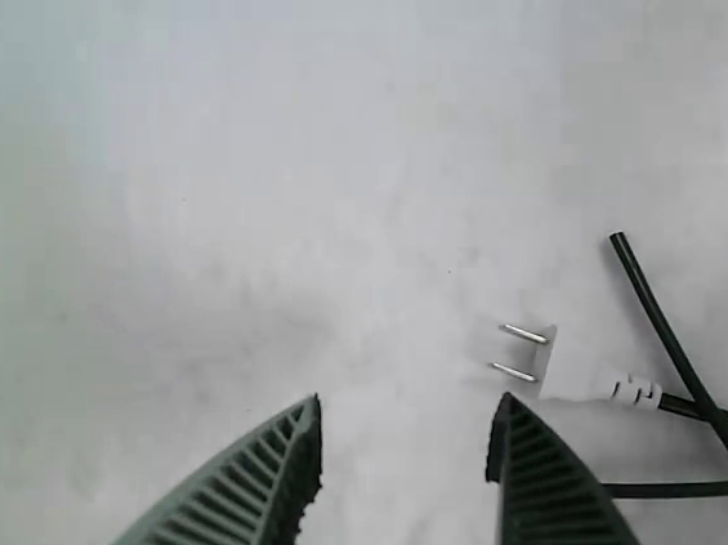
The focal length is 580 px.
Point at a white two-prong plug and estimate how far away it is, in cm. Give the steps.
Location: (567, 372)
Opposite edges: (560, 398), (588, 350)
Span in the image = √((588 − 560)² + (398 − 350)²) = 56 px
Physical span ≈ 1.9 cm
Distance = focal length × physical span ÷ span in the image = 580 × 1.9 ÷ 56 = 19.7 cm
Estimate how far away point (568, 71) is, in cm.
20.7
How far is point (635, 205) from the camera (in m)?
0.199
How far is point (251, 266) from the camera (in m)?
0.204
